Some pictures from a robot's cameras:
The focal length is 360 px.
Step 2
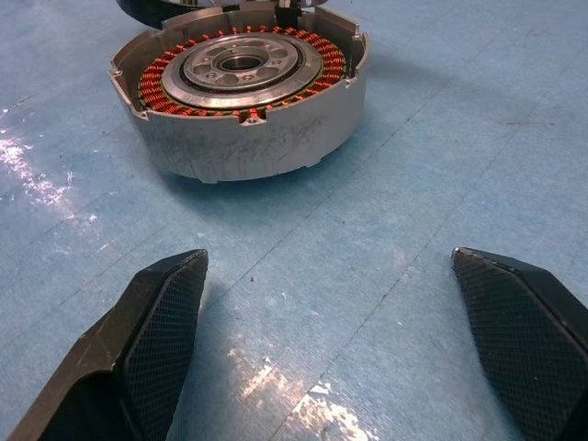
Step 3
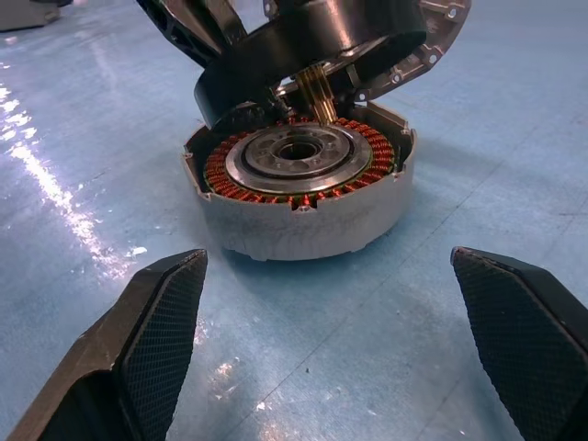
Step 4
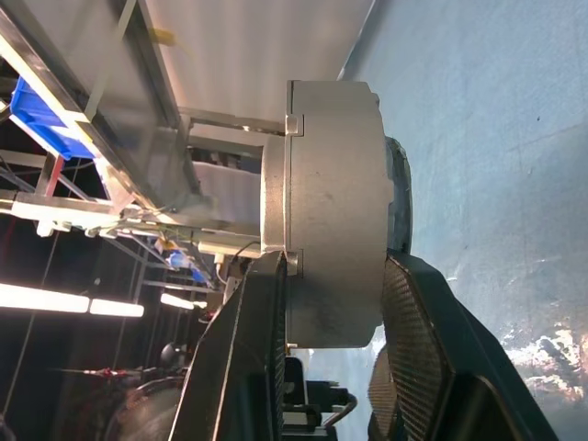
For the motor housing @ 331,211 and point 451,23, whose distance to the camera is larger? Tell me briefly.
I'd go with point 451,23.

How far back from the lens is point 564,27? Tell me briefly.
18.9 cm, roughly.

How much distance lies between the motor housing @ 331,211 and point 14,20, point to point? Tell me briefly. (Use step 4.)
Straight line: 45.6 cm.

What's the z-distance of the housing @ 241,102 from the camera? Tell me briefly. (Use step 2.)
Estimated at 12.1 cm.

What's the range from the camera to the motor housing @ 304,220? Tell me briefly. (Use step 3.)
Around 11.7 cm.

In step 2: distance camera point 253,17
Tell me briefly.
It's 16.7 cm away.

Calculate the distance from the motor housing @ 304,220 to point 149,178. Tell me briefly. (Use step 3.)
Just about 12.5 cm.

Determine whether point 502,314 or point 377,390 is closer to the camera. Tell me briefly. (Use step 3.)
I'd say point 502,314.

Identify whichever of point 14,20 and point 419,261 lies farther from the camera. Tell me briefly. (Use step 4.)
The farther one is point 14,20.

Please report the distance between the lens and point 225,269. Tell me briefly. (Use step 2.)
The depth is 11.5 cm.

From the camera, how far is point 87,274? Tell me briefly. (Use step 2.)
Somewhere near 11.8 cm.

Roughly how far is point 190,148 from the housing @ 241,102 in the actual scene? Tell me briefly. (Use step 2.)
Roughly 2.4 cm in a straight line.

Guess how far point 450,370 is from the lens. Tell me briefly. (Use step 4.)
Approximately 5.9 cm.

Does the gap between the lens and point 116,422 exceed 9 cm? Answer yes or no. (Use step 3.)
No.

